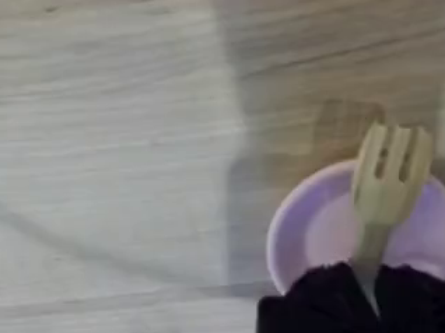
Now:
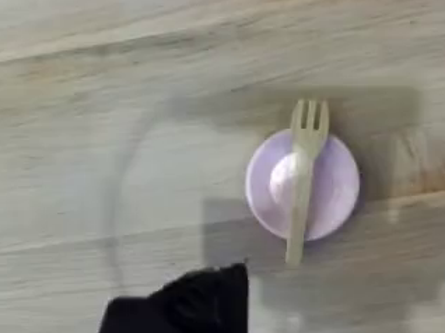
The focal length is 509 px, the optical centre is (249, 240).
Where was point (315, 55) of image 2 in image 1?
[416, 11]
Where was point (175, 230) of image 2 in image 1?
[146, 295]
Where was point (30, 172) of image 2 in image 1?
out of view
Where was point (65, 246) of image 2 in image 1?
out of view
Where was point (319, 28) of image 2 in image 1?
out of view
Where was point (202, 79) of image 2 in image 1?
[186, 49]
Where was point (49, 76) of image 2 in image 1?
out of view
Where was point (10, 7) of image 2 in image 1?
out of view
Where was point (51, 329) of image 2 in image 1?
out of view
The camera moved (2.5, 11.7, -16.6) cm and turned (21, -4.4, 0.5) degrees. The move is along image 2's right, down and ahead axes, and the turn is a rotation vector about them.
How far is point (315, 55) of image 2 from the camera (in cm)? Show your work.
Match in image 1: (416, 11)
Lens distortion: small
With the camera's turn undone = (416, 11) rotated by (-21, 4.4, -0.5) degrees = (443, 207)
Parallax in y = 207 − 55 = 152 px
Pixels from centre = 207 − 240 = -33 px
Depth = (focal length × move down − pixels from centre × move ahead) / parallax = (509 × 11.7 − (-33) × (-16.6)) / 152 = (5955.3 − 547.8) / 152 = 5407.5 / 152 = 35.6 cm
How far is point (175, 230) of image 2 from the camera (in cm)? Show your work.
Match in image 1: (146, 295)
Lens distortion: small
With the camera's turn undone = (146, 295) rotated by (-21, 4.4, -0.5) degrees = (178, 500)
Parallax in y = 500 − 230 = 270 px
Pixels from centre = 500 − 240 = 260 px
Depth = (focal length × move down − pixels from centre × move ahead) / parallax = (509 × 11.7 − 260 × (-16.6)) / 270 = (5955.3 − (-4316)) / 270 = 10271.3 / 270 = 38.0 cm
